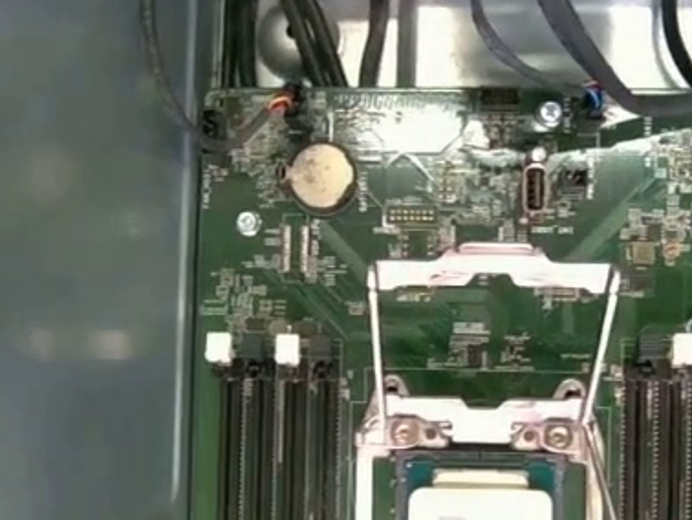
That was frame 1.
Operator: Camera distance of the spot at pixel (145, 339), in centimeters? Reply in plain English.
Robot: Depth: 20.3 cm.
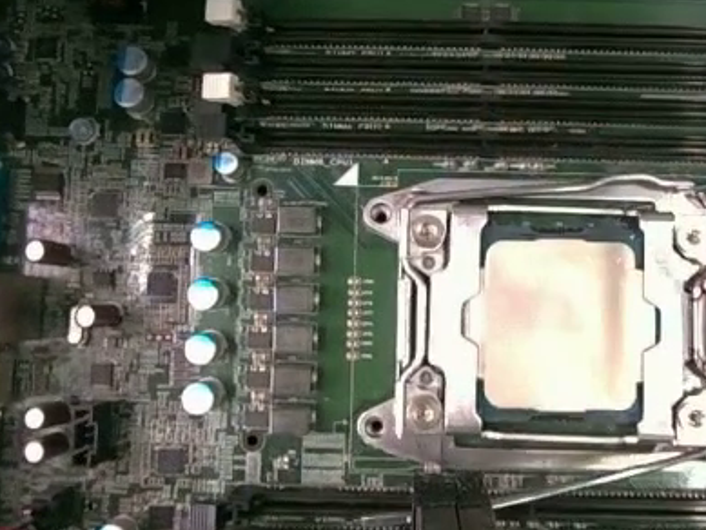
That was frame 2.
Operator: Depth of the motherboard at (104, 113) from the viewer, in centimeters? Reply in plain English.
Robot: About 20.1 cm from the camera.
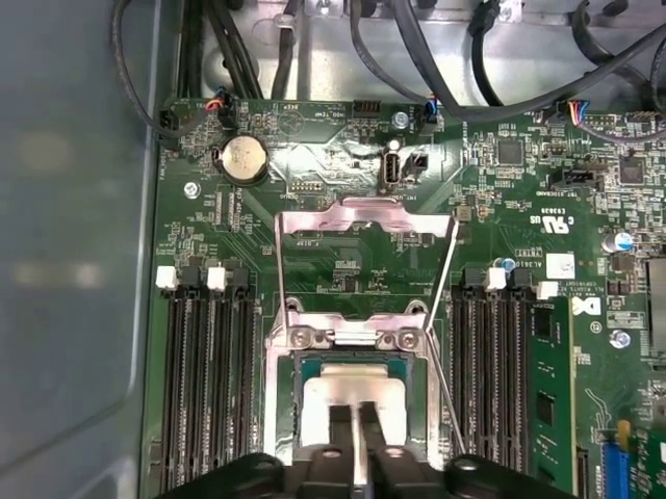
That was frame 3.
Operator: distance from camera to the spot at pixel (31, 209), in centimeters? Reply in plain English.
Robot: About 11.0 cm.
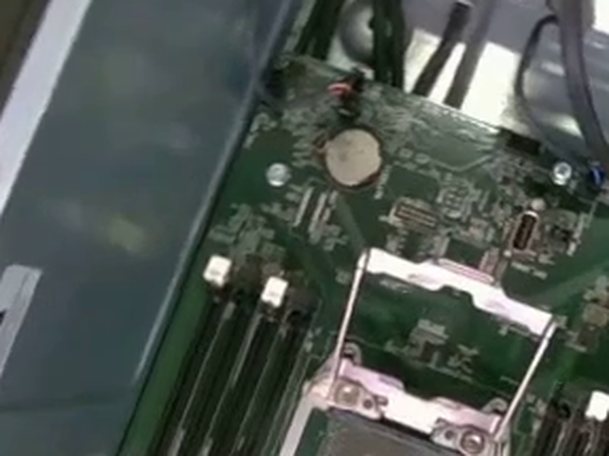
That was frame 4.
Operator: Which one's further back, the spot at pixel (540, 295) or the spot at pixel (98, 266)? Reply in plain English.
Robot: That would be the spot at pixel (540, 295).
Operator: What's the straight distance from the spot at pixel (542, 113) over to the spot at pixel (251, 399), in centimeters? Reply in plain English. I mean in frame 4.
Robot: About 15.0 cm.
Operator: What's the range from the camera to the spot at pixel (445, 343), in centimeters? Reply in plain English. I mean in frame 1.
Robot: Close to 22.3 cm.
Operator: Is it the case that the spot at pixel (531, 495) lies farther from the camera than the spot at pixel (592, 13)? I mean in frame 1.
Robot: No.
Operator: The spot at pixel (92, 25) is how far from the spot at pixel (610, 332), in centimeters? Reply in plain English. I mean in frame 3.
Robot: That's roughly 24.0 cm.
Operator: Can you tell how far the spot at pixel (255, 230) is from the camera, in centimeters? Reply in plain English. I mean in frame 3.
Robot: It's about 18.6 cm away.
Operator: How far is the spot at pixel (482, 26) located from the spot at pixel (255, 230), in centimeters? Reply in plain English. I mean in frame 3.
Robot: It comes to 15.0 cm.
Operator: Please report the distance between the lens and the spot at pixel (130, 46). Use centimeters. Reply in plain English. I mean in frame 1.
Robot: The depth is 19.7 cm.
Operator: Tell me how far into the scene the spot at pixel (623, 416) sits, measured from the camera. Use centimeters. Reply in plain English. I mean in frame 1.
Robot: 21.1 cm, roughly.
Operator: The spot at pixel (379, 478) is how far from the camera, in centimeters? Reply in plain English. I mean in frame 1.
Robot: 21.8 cm.
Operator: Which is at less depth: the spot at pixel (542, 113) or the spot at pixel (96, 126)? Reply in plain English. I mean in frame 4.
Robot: The spot at pixel (96, 126), by the look of it.
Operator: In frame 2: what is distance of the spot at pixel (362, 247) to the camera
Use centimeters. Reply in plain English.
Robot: Roughly 19.3 cm.
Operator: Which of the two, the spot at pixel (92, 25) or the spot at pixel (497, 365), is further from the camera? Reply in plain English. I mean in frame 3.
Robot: Looks like the spot at pixel (497, 365).
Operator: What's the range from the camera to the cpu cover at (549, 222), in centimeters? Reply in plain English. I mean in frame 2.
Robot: I'd say 18.6 cm.
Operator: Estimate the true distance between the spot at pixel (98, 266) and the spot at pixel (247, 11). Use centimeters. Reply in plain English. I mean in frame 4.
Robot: Roughly 9.6 cm in a straight line.
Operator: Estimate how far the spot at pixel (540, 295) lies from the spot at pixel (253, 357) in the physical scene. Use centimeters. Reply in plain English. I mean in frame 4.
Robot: Straight line: 10.2 cm.
